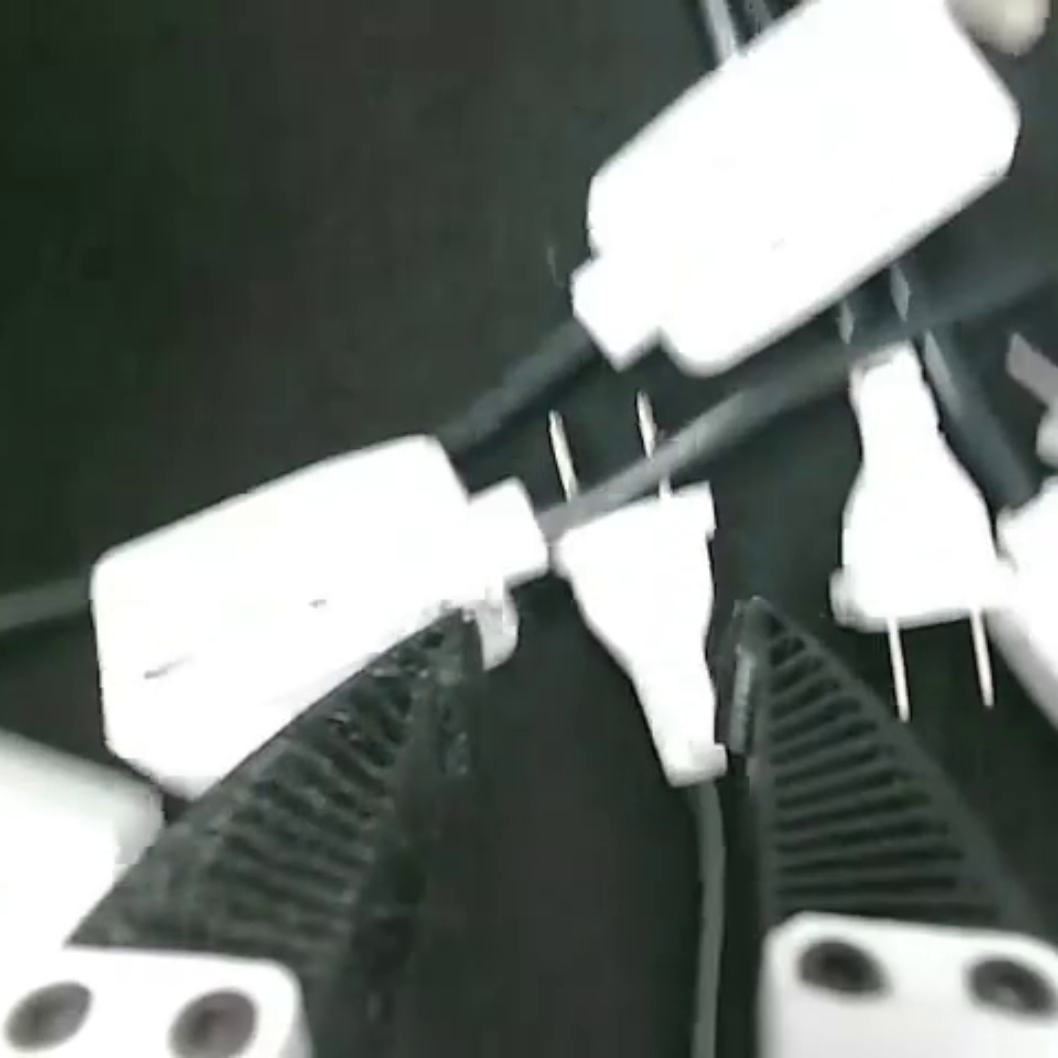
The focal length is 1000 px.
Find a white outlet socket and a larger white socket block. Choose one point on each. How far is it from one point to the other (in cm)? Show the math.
White outlet socket: at (287, 607), depth: about 14.3 cm
Larger white socket block: at (794, 166), depth: about 12.4 cm
Difference in the image plane: about 8.8 cm
Depth difference = 14.3 - 12.4 = 1.9 cm
Straight-line distance = sqrt(difference in the image plane^2 + depth difference^2) = sqrt(8.8^2 + 1.9^2) = 9.0 cm
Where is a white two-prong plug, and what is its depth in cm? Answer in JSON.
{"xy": [644, 600], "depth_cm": 14.5}
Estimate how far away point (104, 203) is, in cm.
14.0
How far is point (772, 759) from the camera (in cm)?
10.1
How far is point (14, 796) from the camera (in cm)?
13.2
